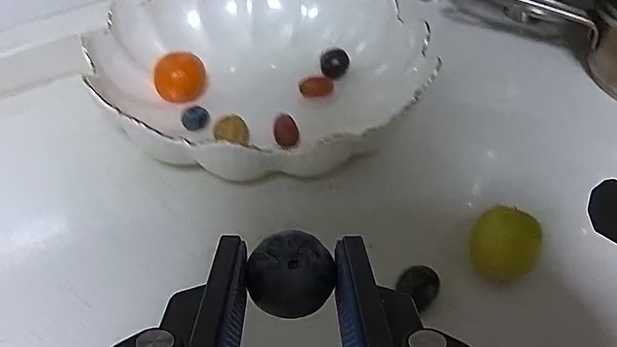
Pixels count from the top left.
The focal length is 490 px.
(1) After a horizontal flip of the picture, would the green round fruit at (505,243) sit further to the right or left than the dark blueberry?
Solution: left
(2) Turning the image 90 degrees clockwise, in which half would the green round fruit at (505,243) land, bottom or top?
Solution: bottom
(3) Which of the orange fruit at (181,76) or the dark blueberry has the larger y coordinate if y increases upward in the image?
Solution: the orange fruit
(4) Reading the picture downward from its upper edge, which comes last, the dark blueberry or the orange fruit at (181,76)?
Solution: the dark blueberry
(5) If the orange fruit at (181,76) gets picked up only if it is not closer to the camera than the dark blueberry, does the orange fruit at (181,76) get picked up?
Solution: yes
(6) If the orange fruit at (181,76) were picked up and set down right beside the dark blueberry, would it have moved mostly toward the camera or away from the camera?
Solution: toward the camera
